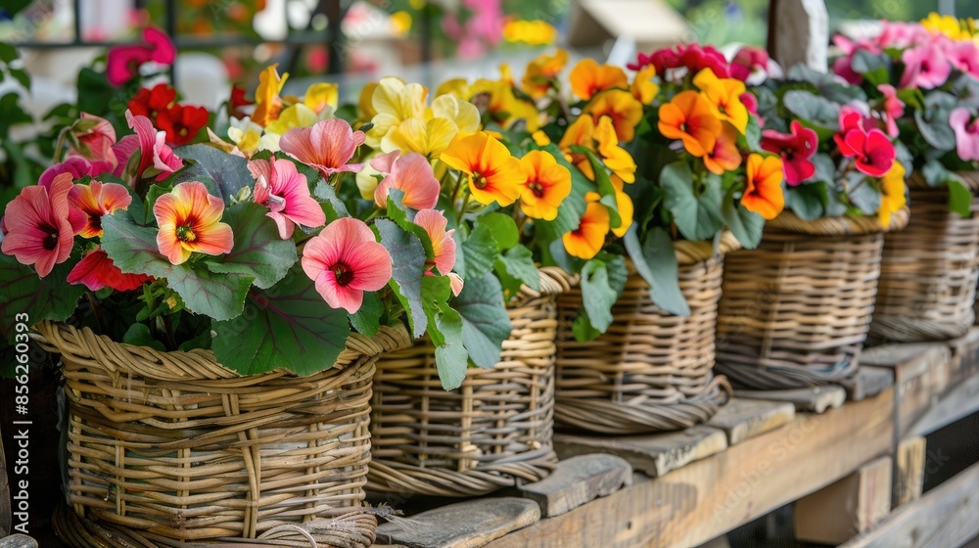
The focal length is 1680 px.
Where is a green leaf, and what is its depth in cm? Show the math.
Location: (178, 277)
Edges: (102, 226), (241, 308)
Size in the image = sqrt((241 - 102)**2 + (308 - 226)**2) = 161 px
Physical size ~ 12.1 cm
Depth = focal length * physical size / size in the image = 1680 * 12.1 / 161 = 126.3 cm
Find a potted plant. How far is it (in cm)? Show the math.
Location: (814, 239)
Edges: (778, 388), (846, 86)
Size in the image = sqrt((846 - 778)**2 + (388 - 86)**2) = 310 px
Physical size ~ 35.7 cm
Depth = focal length * physical size / size in the image = 1680 * 35.7 / 310 = 193.5 cm
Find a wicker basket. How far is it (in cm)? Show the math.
Location: (471, 413)
Edges: (369, 489), (571, 282)
Size in the image = sqrt((571 - 369)**2 + (489 - 282)**2) = 289 px
Physical size ~ 26.7 cm
Depth = focal length * physical size / size in the image = 1680 * 26.7 / 289 = 155.2 cm
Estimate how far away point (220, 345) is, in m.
1.297
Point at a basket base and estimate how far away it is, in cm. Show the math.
Location: (640, 413)
Edges: (556, 419), (726, 401)
Size in the image = sqrt((726 - 556)**2 + (419 - 401)**2) = 171 px
Physical size ~ 17.8 cm
Depth = focal length * physical size / size in the image = 1680 * 17.8 / 171 = 174.9 cm
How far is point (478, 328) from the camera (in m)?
1.456
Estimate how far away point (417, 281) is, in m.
1.331
